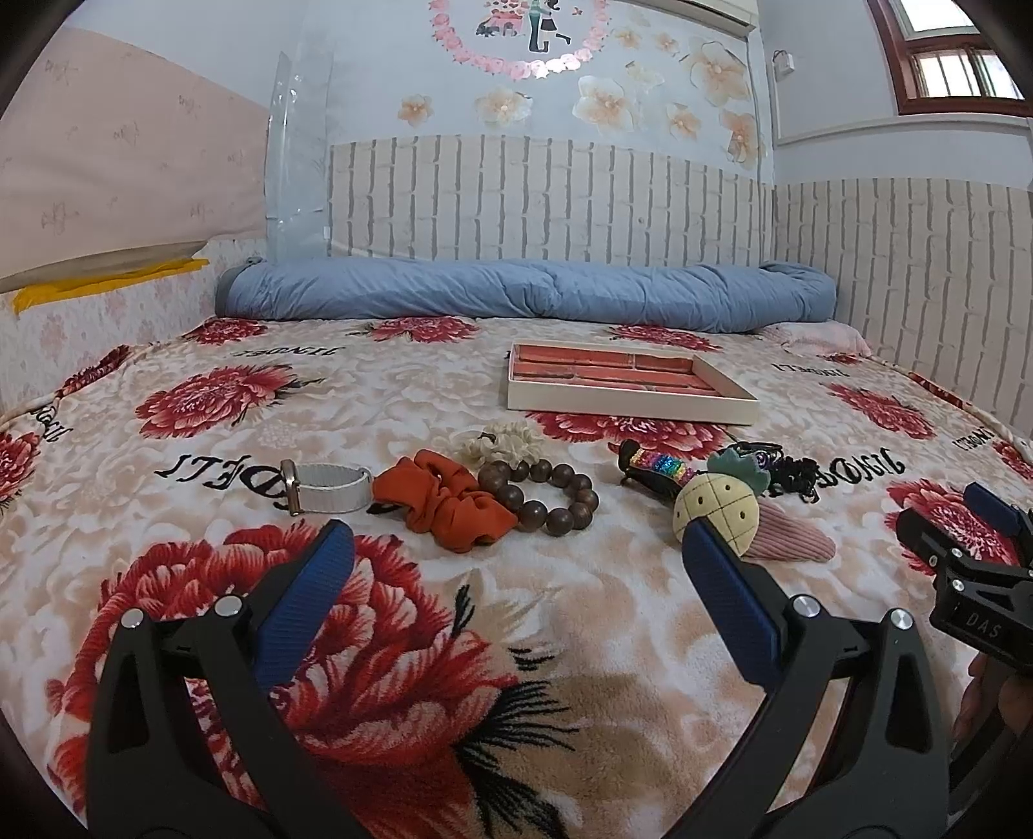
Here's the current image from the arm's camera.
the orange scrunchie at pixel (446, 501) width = 0.08 m.
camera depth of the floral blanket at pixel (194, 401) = 0.42 m.
